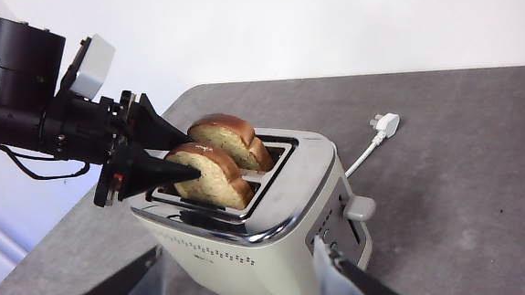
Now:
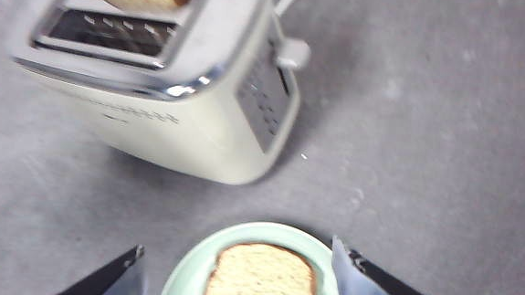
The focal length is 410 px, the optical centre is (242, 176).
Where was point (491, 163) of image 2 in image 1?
out of view
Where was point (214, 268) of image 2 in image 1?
out of view
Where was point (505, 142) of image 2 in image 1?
out of view
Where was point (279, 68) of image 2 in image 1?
[350, 220]
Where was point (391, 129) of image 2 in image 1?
[469, 281]
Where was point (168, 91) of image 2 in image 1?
[247, 238]
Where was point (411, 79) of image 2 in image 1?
[486, 231]
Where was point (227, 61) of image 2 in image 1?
[300, 214]
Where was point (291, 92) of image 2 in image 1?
[362, 240]
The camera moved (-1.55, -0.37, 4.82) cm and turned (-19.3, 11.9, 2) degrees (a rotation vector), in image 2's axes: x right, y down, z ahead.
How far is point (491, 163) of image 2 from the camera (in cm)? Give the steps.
In image 1: out of view, so can't triangulate
Estimated depth ≈ 39.9 cm
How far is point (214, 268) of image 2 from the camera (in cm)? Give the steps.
In image 1: out of view, so can't triangulate
Estimated depth ≈ 42.9 cm
